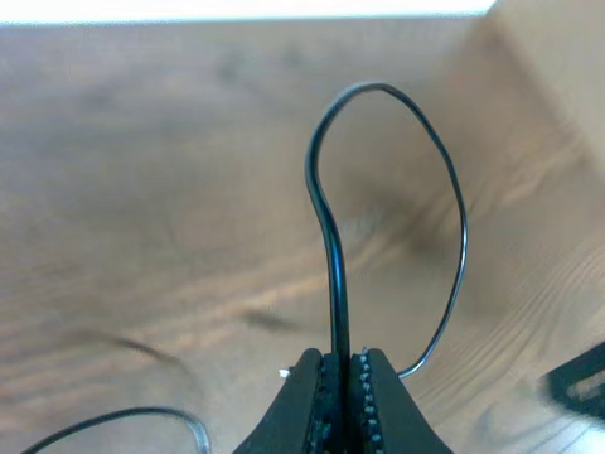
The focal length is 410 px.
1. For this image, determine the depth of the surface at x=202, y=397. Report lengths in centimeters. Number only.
32.5
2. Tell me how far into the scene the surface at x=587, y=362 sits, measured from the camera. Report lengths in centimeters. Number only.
18.9
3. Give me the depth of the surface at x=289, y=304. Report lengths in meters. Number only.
0.376
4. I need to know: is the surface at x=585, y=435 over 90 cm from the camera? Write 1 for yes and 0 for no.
0
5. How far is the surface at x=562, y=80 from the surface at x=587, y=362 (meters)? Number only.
0.625
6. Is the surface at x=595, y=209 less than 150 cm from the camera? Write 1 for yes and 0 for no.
1
